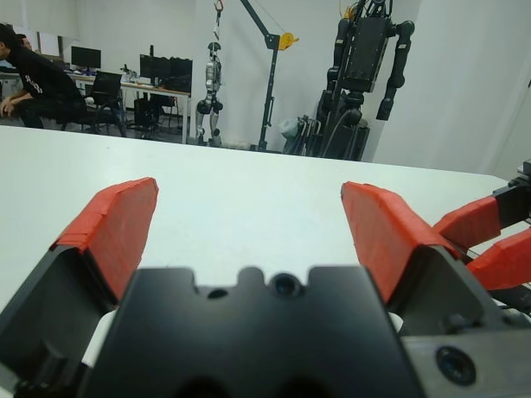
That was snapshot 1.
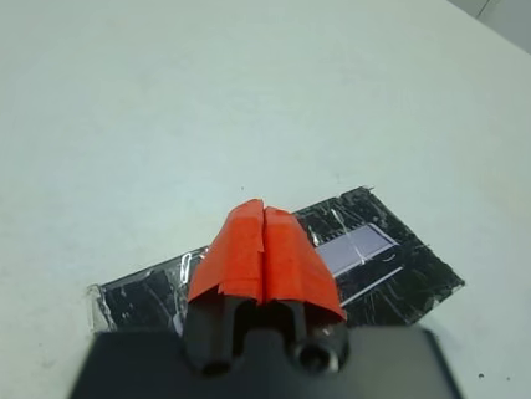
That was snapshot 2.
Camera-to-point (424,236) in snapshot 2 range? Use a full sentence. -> The camera depth at point (424,236) in snapshot 2 is 0.19 metres.
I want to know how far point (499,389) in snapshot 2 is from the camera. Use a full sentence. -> Point (499,389) in snapshot 2 has a depth from the camera of 0.14 metres.
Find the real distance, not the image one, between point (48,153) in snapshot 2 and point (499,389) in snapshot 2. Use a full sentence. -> The Euclidean distance from point (48,153) in snapshot 2 to point (499,389) in snapshot 2 measures 0.20 metres.
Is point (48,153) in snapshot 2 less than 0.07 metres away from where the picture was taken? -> No
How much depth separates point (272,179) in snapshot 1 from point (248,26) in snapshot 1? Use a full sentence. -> The front-to-back separation from point (272,179) in snapshot 1 back to point (248,26) in snapshot 1 is 2.10 metres.
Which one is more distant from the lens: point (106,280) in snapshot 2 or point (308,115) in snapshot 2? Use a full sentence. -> Given point (106,280) in snapshot 2 and point (308,115) in snapshot 2, the farther one from the lens is point (308,115) in snapshot 2.
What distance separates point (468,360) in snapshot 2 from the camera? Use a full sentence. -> The range from the camera to point (468,360) in snapshot 2 is 0.14 metres.
